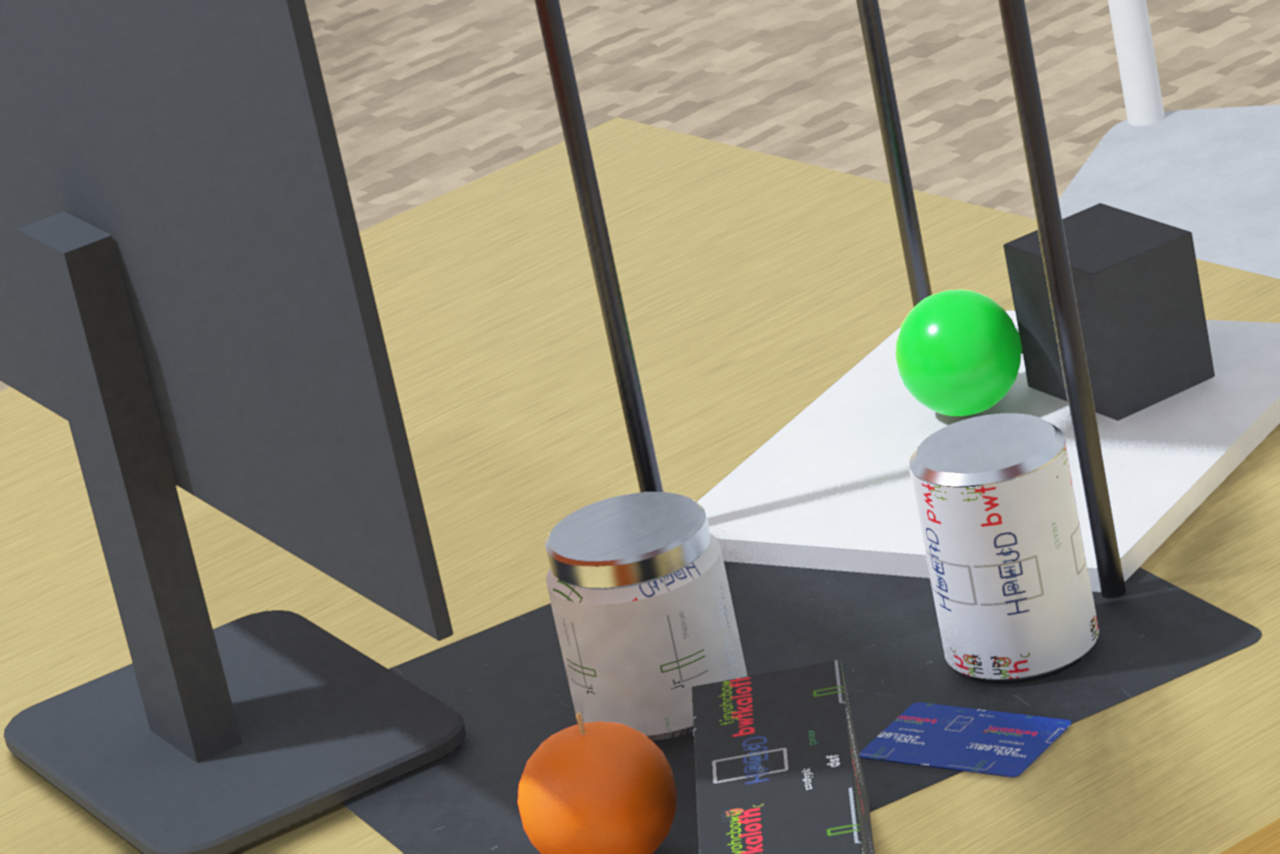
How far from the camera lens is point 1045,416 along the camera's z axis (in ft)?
7.946

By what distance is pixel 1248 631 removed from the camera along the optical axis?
85.71 inches

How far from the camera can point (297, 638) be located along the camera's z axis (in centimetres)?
235.7

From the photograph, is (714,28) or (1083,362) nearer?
(1083,362)

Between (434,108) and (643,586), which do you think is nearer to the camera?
(643,586)

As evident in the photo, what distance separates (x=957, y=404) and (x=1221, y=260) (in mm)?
857

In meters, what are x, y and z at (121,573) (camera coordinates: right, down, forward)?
(-0.251, 0.071, 2.241)

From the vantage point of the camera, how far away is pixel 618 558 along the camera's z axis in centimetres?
215.7

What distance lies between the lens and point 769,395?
2.557 m

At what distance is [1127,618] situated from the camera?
221.5cm

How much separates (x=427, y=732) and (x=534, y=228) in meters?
0.706

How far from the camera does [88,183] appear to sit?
2159mm

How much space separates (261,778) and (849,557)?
0.322m

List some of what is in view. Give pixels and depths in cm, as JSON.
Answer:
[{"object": "monitor", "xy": [215, 390], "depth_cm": 211.3}, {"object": "ball", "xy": [958, 352], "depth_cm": 240.3}]

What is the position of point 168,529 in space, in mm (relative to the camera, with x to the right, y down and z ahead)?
(-225, 49, 2206)

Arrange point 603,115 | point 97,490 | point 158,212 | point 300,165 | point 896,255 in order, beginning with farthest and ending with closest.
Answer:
point 603,115, point 896,255, point 97,490, point 158,212, point 300,165

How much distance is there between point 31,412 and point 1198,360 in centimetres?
73.8

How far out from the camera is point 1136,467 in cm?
234.0
